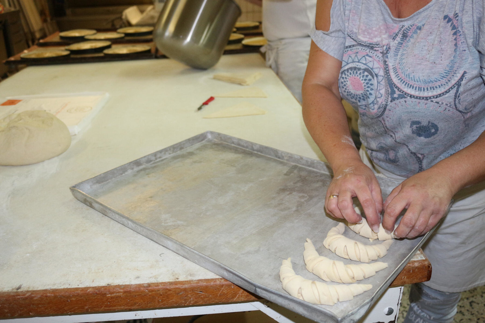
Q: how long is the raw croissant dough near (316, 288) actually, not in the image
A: 12.9 centimetres
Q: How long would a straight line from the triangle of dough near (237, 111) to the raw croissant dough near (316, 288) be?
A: 88.4 centimetres
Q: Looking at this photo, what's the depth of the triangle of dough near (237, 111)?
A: 156.6 centimetres
